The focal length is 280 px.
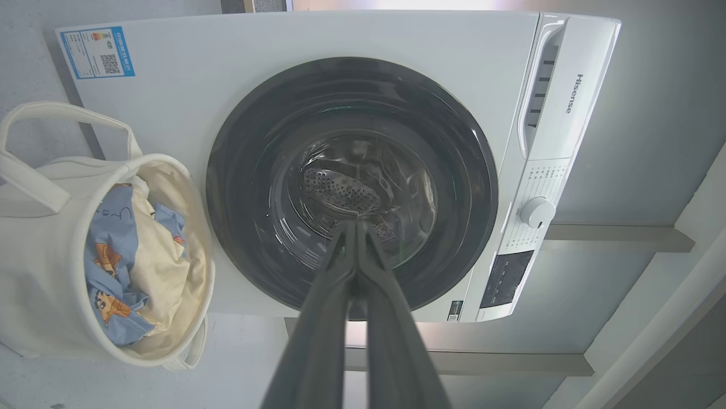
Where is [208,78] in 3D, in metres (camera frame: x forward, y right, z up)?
(0.404, -0.221, 0.177)

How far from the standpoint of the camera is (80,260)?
27.6cm

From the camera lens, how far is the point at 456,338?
6.870 feet

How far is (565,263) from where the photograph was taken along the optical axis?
1.734 metres

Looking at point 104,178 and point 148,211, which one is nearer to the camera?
point 104,178

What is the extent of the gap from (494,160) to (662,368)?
2.523 m

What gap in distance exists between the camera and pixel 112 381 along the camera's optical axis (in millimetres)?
529

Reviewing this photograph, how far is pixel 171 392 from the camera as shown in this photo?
2.294 feet

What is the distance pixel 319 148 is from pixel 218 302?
458 millimetres

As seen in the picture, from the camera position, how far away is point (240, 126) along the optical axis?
407 millimetres

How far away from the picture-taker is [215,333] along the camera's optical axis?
2.999 feet

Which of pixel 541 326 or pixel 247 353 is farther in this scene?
pixel 541 326

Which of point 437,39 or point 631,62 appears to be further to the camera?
point 631,62

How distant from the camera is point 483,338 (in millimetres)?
2097

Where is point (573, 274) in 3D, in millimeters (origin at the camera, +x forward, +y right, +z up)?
(1778, 1395, -487)

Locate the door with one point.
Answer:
(351, 188)

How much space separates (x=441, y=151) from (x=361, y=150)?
133mm

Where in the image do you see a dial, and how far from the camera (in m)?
[536,212], 0.471 m

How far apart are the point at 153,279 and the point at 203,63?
313mm
